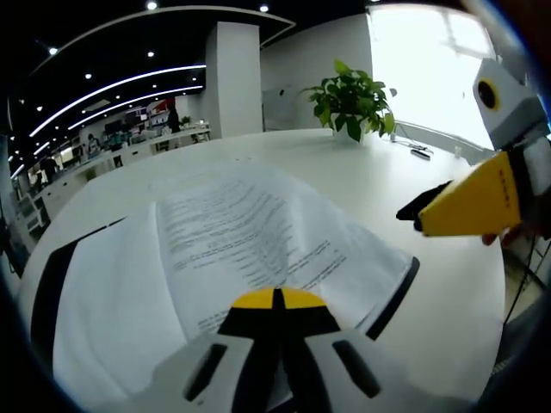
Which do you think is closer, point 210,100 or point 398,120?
point 398,120

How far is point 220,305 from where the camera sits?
10.7 cm

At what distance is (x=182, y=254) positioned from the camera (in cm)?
15.1

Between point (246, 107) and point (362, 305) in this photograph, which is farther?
point (246, 107)

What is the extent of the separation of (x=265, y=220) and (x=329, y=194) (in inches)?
5.05

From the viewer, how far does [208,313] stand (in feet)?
0.330

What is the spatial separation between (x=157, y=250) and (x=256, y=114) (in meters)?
3.020

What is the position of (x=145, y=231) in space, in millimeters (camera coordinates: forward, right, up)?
(180, -163, -32)

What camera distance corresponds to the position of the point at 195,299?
0.359ft

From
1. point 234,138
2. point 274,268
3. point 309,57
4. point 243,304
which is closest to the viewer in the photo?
point 243,304

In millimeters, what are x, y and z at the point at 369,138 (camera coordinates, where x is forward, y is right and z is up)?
(935, 555, 410)

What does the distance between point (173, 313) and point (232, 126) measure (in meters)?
2.850

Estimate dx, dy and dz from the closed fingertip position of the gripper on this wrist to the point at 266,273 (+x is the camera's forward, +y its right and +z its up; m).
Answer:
(0.017, -0.012, 0.007)

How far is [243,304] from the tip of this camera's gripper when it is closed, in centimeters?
3.9

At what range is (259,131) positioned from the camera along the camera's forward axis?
2900mm

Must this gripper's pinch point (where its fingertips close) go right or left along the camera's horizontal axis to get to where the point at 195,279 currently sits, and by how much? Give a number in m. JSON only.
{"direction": "left", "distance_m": 0.069}

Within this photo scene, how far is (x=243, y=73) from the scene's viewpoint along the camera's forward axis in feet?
7.323

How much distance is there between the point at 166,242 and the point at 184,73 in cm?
668.4

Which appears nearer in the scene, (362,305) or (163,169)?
(362,305)

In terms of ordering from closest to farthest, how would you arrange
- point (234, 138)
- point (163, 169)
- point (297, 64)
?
point (163, 169)
point (234, 138)
point (297, 64)

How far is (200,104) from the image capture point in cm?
553.4

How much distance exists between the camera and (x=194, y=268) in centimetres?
13.7

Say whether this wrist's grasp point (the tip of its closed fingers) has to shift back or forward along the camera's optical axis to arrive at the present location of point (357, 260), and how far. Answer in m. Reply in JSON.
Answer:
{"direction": "forward", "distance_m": 0.020}

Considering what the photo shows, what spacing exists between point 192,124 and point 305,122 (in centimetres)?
373.7

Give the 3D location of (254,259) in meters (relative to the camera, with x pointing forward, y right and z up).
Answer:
(0.147, -0.019, -0.045)

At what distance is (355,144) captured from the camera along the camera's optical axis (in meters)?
0.683

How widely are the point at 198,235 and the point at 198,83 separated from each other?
721.5 centimetres
